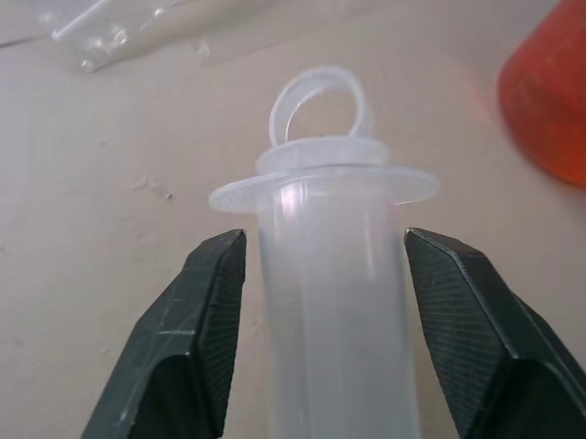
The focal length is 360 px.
Please compare the spot at (8, 342) and the spot at (175, 319) and say which is nearer to the camera. Tell me briefly.
The spot at (175, 319).
The spot at (63, 369) — depth? I need it in cm. Answer in a sentence.
Its depth is about 10.9 cm.
Find the depth of the spot at (481, 376). I need it in cm. Tell me briefly.
Around 6.1 cm.
Using depth, how far is the spot at (481, 376) from the spot at (414, 196)? I need it in cm. Tell me briefly.
Close to 5.2 cm.
Estimate the distance from the camera to the spot at (302, 272). I need it in cm. Tell me briefly.
8.7 cm.
In terms of distance from the camera, does the spot at (486, 412) exceed the spot at (414, 196)?
No
Any idea how far the spot at (302, 272) is from the spot at (63, 369)? I need it in cm. Answer in a sentence.
I get 8.2 cm.
